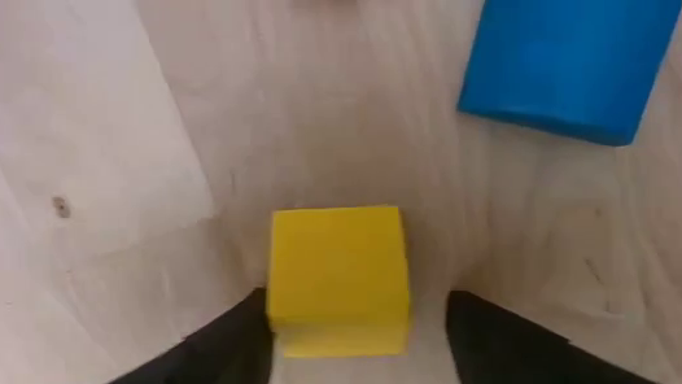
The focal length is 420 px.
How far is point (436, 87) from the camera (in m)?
0.093
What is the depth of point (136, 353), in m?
0.109
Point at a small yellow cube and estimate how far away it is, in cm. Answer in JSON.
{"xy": [339, 280], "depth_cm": 8.6}
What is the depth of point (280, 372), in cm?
11.0
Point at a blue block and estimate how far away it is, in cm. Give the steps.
Location: (565, 59)
Opposite edges: (476, 34), (657, 76)
Size in the image = sqrt((657 - 476)**2 + (76 - 34)**2) = 186 px
Physical size ~ 3.3 cm
Depth = focal length * physical size / size in the image = 420 * 3.3 / 186 = 7.5 cm
